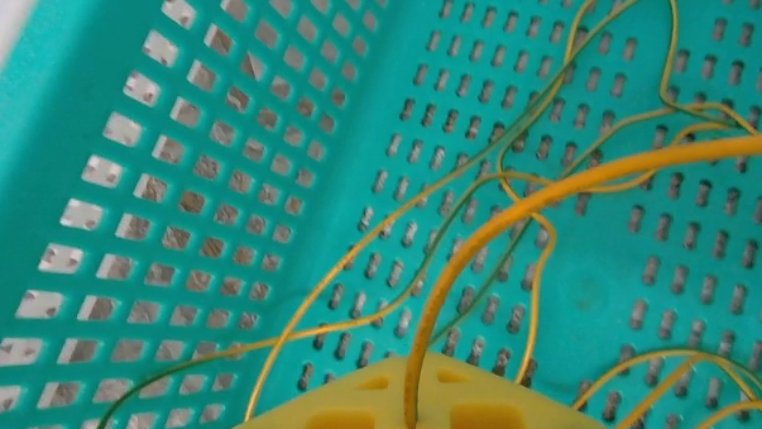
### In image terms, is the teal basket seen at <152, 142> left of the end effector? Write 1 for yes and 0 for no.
1

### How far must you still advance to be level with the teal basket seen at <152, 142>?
Around 0.045 m to go.

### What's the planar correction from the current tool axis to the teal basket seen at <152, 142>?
It's 0.063 m to the left and 0.032 m up.

